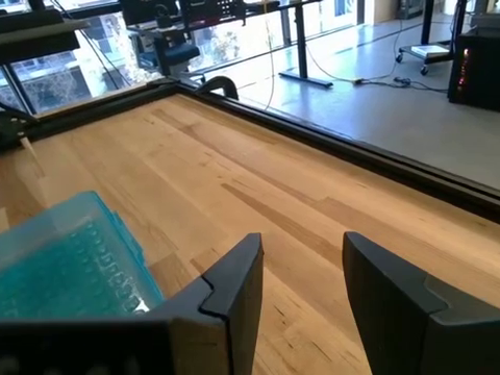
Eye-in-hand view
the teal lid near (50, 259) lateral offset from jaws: left 23.9 centimetres
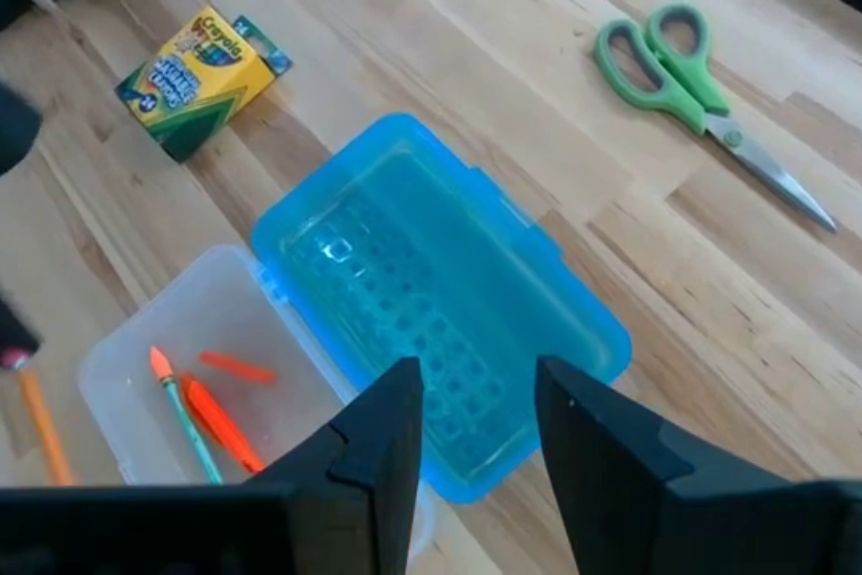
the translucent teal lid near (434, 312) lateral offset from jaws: left 1.2 centimetres
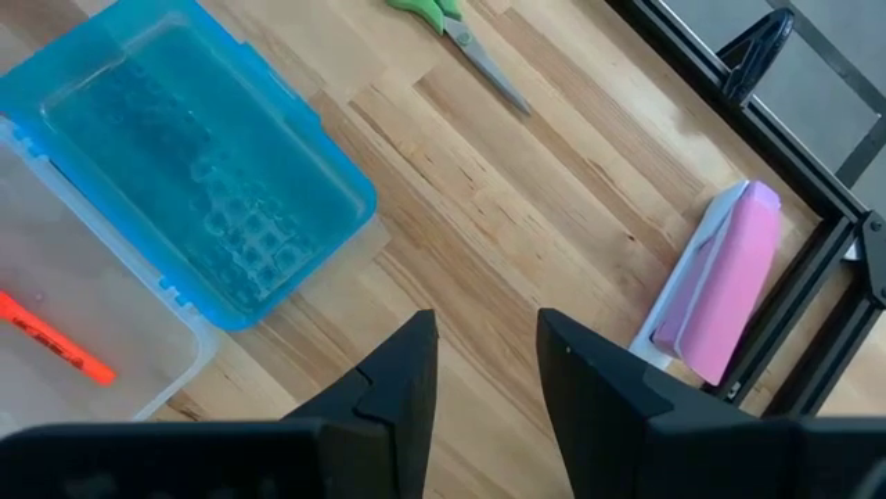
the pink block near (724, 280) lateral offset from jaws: right 17.9 centimetres
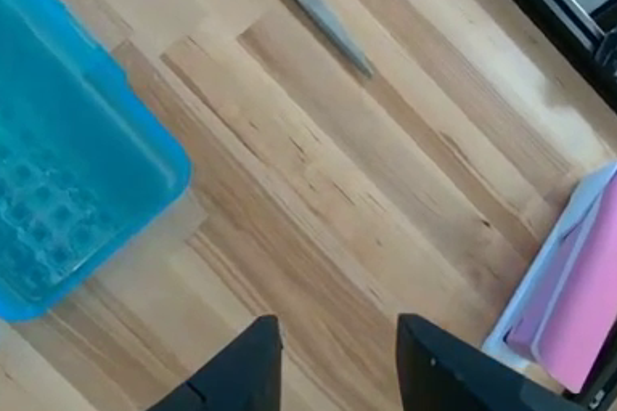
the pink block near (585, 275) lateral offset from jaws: right 16.3 centimetres
